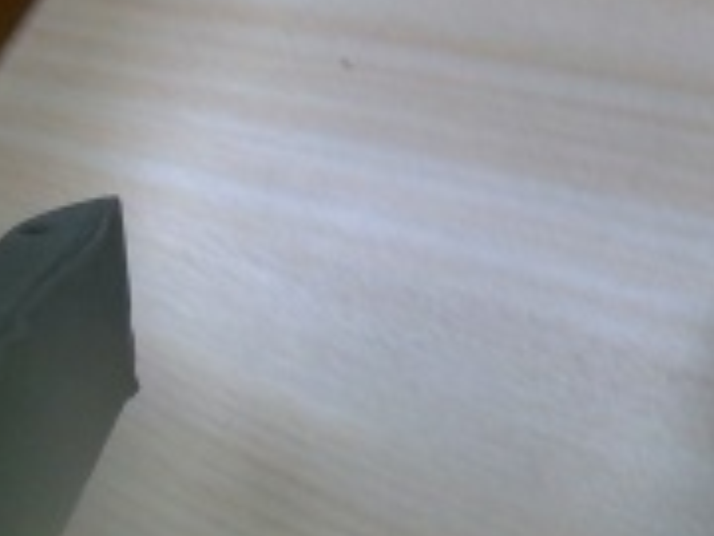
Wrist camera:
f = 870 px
**distance from camera to pixel [501, 335]?
1) 12.3 cm
2) 7.5 cm**
1

**Give the depth of pixel [224, 315] relative to the camera.
1) 55.4 cm
2) 113.4 cm
3) 27.1 cm
4) 13.3 cm**
4

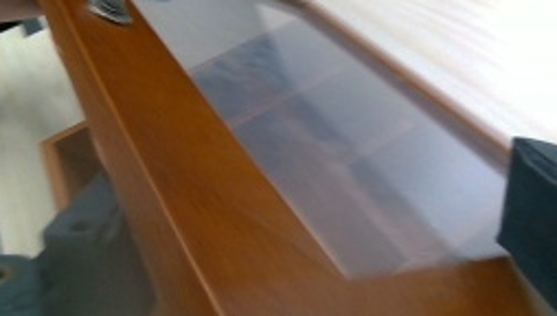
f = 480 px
**distance from camera to pixel [117, 108]?
1) 37.6 cm
2) 18.1 cm
3) 78.3 cm
4) 8.7 cm**
4

**Give the depth of pixel [25, 209] relative to the camera.
1) 74.4 cm
2) 163.0 cm
3) 34.0 cm**
3

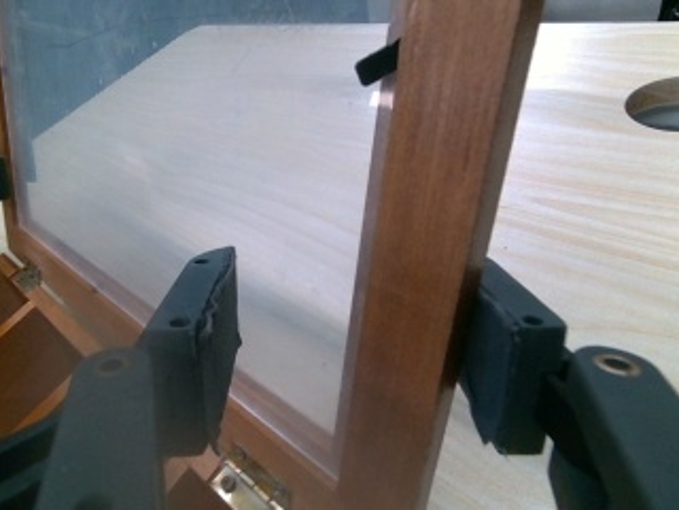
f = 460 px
**distance from camera to pixel [610, 258]?
1) 20.3 cm
2) 12.9 cm**
1

**Give the depth of pixel [537, 98] relative to the camera.
1) 18.7 cm
2) 29.1 cm**
2

